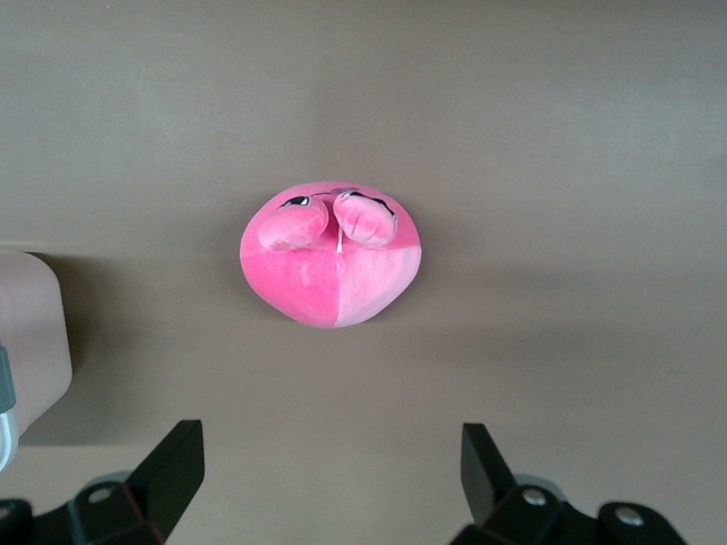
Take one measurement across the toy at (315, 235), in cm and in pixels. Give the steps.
True size ≈ 16.6 cm
Endpoints: (276, 196), (385, 306)
Apparent size = sqrt((385 - 276)^2 + (306 - 196)^2) = 155 px
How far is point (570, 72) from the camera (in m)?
0.494
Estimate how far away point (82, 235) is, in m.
0.526
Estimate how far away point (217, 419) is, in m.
0.580
